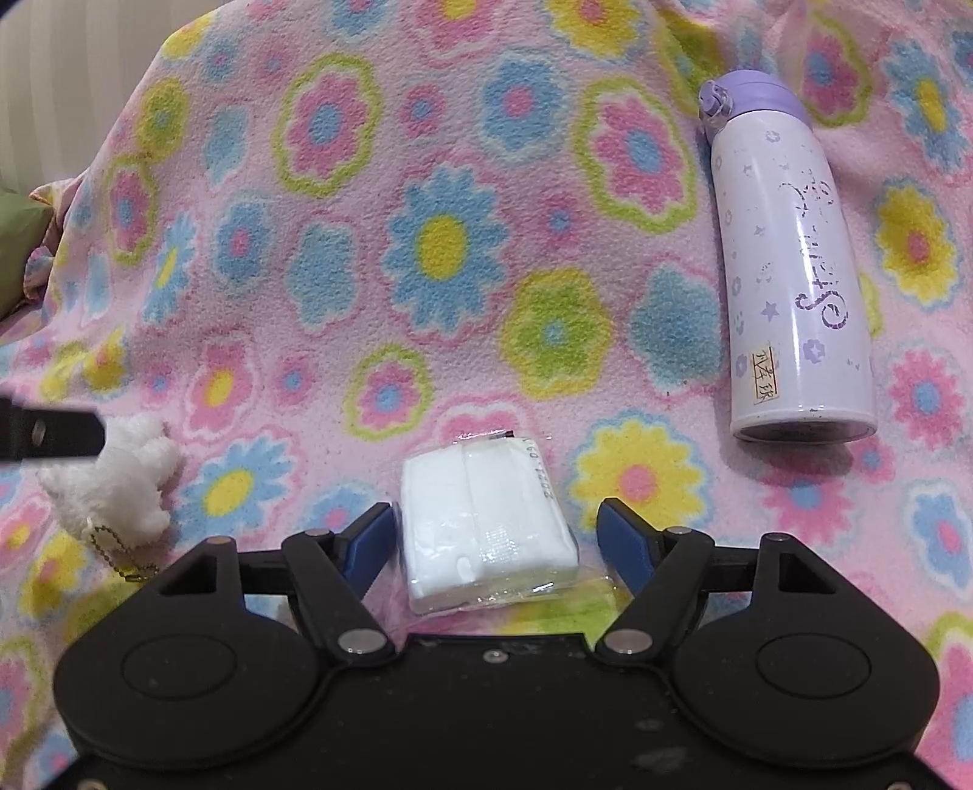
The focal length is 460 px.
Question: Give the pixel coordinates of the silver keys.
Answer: The camera can't see the silver keys from here.

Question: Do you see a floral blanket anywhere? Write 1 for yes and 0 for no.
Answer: 1

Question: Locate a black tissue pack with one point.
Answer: I'd need a view that shows the black tissue pack, and this one doesn't.

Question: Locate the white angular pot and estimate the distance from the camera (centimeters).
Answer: I can't see the white angular pot here.

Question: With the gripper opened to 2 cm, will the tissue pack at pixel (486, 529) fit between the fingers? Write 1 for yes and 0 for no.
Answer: 0

